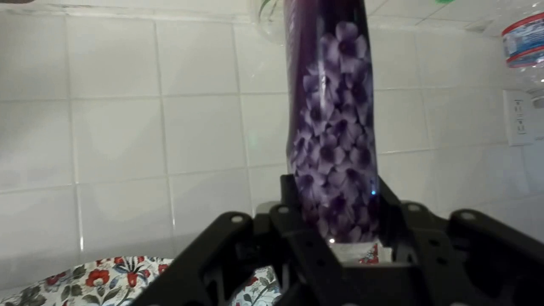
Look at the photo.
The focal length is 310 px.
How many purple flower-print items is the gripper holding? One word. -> One
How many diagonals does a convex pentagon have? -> A convex pentagon has five diagonals.
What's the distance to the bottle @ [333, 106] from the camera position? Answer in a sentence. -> I'd say 13.5 centimetres.
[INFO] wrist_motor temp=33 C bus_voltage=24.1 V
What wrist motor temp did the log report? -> The log reported a wrist motor temp of 33 C.
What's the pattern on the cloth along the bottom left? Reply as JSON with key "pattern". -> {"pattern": "floral"}
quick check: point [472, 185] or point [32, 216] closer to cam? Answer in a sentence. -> Point [32, 216] is nearer the lens.
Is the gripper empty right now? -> No, it's holding something.
